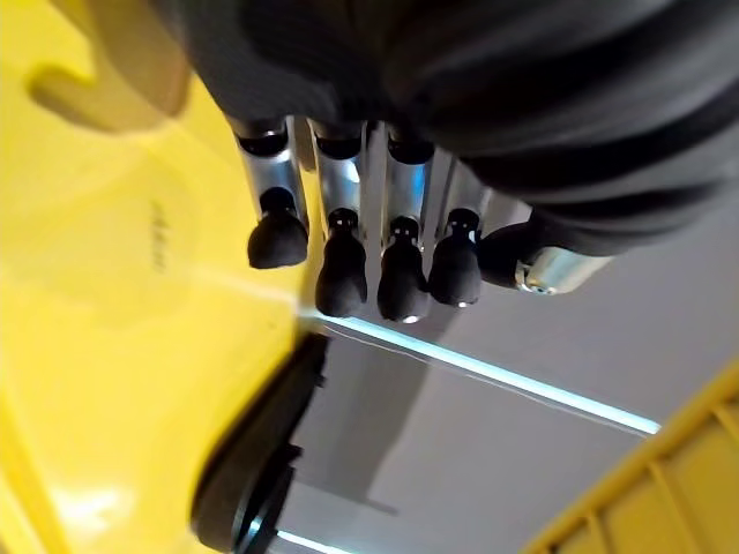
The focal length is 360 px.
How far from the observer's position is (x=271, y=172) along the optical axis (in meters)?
0.12

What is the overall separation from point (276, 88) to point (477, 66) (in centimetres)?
5.0

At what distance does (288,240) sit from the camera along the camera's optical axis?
0.389ft

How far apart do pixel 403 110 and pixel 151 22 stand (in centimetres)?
13.4

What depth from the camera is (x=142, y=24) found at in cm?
13.2

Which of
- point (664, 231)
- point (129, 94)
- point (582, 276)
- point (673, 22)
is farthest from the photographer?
point (129, 94)

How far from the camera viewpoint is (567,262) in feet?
0.31

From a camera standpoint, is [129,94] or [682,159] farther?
[129,94]

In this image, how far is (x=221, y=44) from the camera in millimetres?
71

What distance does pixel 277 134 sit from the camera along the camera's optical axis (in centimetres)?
11.1

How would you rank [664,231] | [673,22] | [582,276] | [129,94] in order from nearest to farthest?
[673,22]
[664,231]
[582,276]
[129,94]

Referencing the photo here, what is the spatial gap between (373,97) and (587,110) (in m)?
0.04

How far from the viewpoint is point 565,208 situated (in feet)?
0.22

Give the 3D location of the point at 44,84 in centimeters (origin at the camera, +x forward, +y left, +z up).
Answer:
(11.0, 10.1, 6.5)

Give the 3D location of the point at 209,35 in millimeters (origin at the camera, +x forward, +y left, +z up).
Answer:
(70, 32, 50)

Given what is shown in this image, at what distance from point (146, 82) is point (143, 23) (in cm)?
2.0

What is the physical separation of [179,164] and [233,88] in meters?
0.11

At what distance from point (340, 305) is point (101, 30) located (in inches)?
4.72

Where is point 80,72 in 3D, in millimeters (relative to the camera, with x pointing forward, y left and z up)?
(118, 97, 73)

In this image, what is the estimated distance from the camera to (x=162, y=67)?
0.15 m

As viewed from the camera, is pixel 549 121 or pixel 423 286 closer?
pixel 549 121

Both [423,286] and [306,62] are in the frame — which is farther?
[423,286]

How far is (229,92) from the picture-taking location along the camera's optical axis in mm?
85
